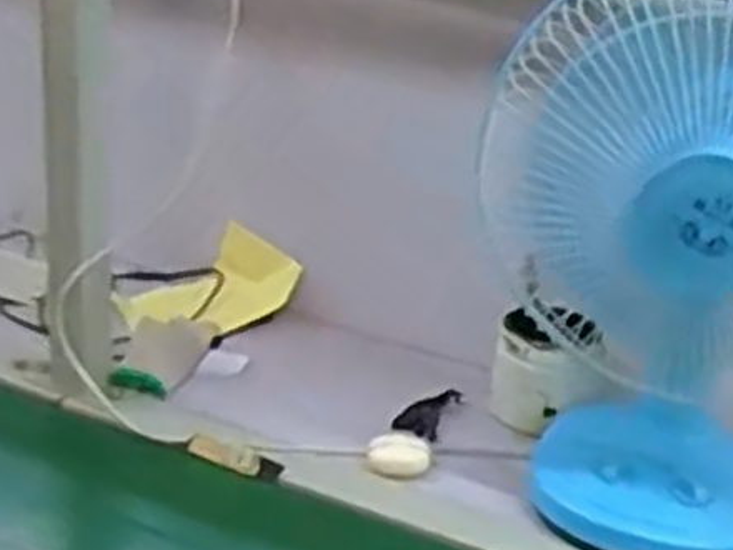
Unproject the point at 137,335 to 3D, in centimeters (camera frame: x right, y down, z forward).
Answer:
(-21.0, 5.7, 115.2)

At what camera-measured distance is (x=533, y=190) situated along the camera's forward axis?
2.937ft

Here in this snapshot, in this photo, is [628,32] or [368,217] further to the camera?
[368,217]

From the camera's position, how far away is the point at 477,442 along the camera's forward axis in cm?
105.7

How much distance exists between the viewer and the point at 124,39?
1074 mm

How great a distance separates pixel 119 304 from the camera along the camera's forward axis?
1.227 meters

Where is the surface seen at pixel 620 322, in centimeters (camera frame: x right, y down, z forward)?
(20.0, 3.7, 94.8)

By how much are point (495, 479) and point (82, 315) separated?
0.374 metres

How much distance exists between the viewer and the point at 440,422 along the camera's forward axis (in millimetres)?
1083

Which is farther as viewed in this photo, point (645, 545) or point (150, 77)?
point (150, 77)

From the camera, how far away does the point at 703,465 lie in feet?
3.245

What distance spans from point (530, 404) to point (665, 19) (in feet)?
1.353

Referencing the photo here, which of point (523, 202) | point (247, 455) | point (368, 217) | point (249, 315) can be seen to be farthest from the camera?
point (368, 217)

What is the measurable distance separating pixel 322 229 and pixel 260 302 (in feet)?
1.262

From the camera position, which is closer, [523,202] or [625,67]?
[625,67]

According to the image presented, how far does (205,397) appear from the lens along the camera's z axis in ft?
3.655

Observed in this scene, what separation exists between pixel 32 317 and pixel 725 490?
2.256ft

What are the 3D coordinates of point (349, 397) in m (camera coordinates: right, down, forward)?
(-0.016, 0.113, 1.132)

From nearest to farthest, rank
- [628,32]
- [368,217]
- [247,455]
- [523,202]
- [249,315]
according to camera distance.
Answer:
[628,32]
[523,202]
[247,455]
[249,315]
[368,217]

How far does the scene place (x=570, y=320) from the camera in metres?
1.050

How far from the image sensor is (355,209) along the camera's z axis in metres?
1.511

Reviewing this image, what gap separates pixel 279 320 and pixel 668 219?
22.41 inches

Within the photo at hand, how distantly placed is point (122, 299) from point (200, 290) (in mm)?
89
